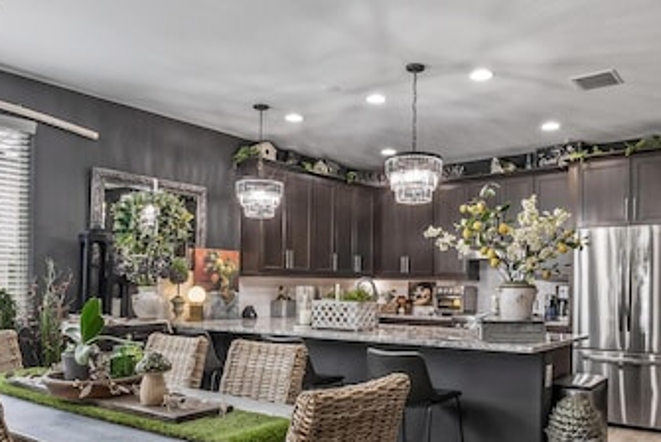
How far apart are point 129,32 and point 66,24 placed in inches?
13.0

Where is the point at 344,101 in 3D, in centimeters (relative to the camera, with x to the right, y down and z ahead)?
(13, -92, 490)

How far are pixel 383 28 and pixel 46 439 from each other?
8.86ft

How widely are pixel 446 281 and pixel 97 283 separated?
397 centimetres

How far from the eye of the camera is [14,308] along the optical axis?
13.2 feet

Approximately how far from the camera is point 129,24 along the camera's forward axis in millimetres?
3672

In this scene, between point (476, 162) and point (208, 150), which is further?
point (476, 162)

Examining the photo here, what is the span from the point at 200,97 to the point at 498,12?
8.36 feet

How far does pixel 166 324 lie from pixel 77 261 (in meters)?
0.82

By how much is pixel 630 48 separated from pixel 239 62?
2.48 meters

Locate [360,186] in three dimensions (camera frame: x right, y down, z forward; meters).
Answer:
(0.38, -0.39, 7.28)

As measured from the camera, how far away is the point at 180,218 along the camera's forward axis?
197 inches

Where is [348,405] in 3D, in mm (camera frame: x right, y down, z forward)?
(46, 460, 1435)

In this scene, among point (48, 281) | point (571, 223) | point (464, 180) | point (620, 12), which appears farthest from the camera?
point (464, 180)

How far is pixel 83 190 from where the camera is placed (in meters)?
4.87

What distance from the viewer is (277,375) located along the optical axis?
270cm

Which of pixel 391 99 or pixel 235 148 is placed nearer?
pixel 391 99

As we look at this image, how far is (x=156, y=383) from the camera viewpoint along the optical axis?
2159 mm

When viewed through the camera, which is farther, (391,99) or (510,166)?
(510,166)

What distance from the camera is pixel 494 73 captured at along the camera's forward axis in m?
4.14

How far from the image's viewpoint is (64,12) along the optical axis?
11.6 feet

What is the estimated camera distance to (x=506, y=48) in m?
3.71

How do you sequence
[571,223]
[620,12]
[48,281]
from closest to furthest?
[620,12], [48,281], [571,223]
